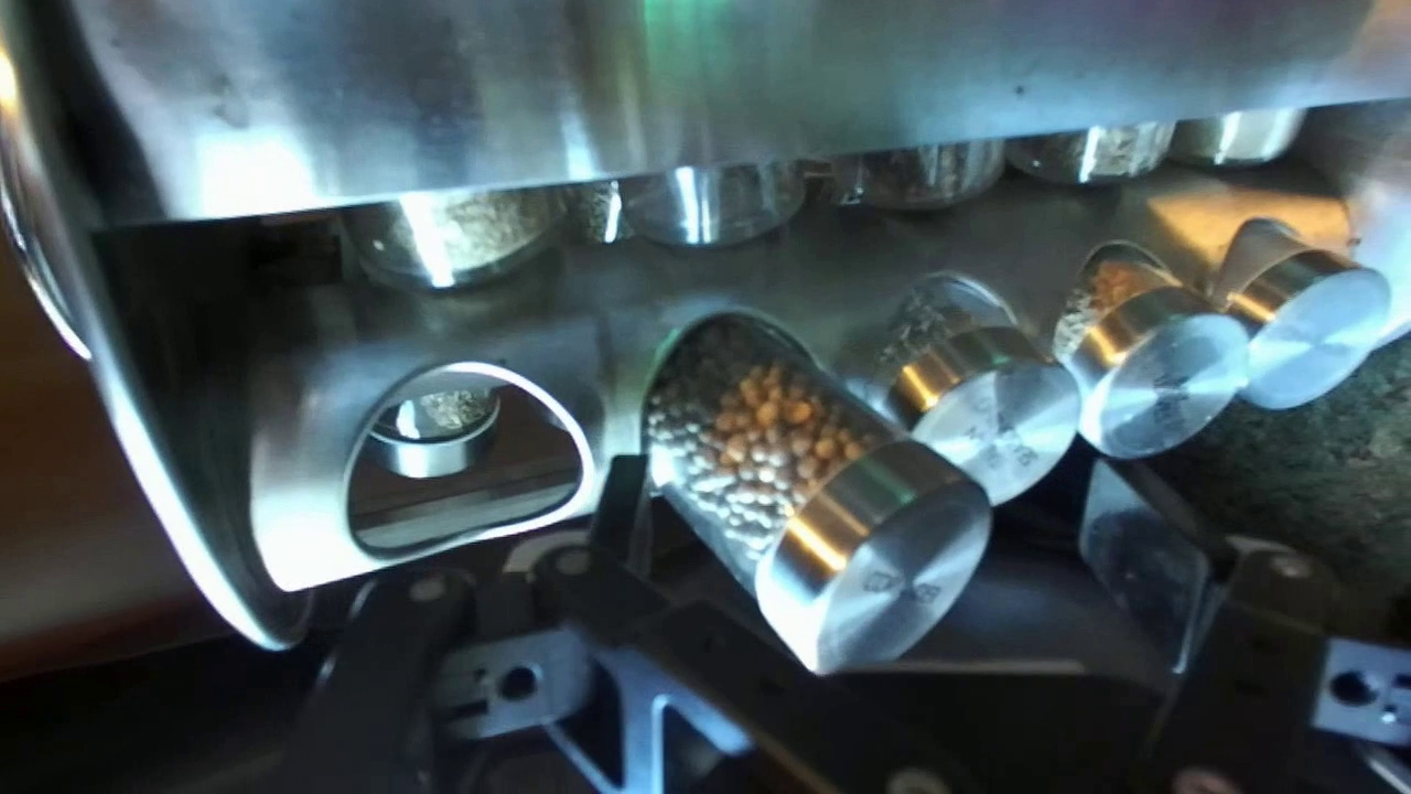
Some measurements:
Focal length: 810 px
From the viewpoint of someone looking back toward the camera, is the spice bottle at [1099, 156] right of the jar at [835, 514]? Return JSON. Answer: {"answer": "no"}
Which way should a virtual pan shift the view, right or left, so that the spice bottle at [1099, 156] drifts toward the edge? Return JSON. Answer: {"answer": "left"}
